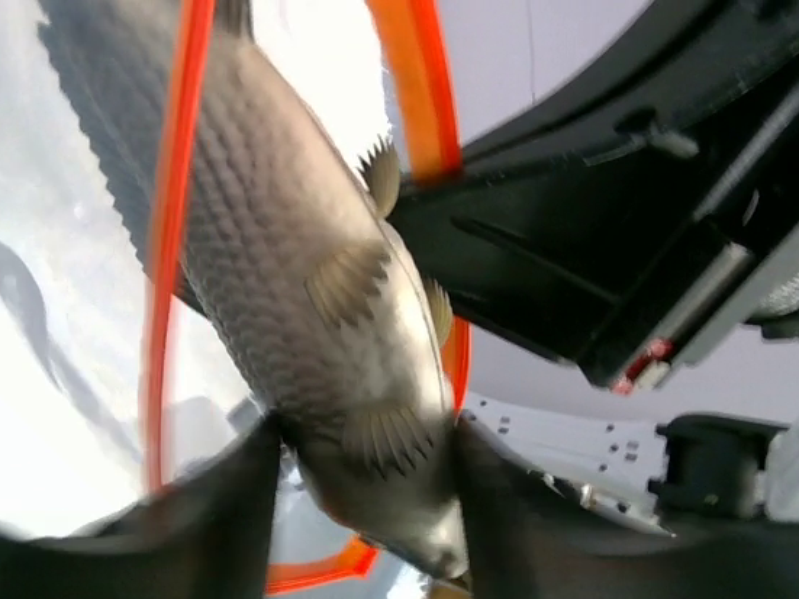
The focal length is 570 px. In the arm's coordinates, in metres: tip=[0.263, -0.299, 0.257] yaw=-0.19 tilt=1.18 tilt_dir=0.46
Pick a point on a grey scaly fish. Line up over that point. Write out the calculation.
Grey scaly fish: at (299, 290)
Where the gripper would land: left of the image
Error right in the image ≈ -0.030 m (measured in the arm's xy plane; from this camera angle, the point appears right of the landing spot)
Error up in the image ≈ 0.038 m
Image right, in the arm's axes = (cos(yaw), sin(yaw)) = (cos(-0.19), sin(-0.19)) = (0.982, -0.189)
Image up, in the arm's axes = (-sin(yaw), cos(yaw)) = (0.189, 0.982)
Move = error right × image right + error up × image up = -0.030 × (0.982, -0.189) + 0.038 × (0.189, 0.982) = (-0.022, 0.043) m
Goal = tip + move = (0.263, -0.299) + (-0.022, 0.043) = (0.241, -0.256) m
Distance to move = √((-0.022)² + 0.043²) = 0.048 m
Lined up to begin with (within 0.02 m)? 0.048 ≥ 0.02, so no
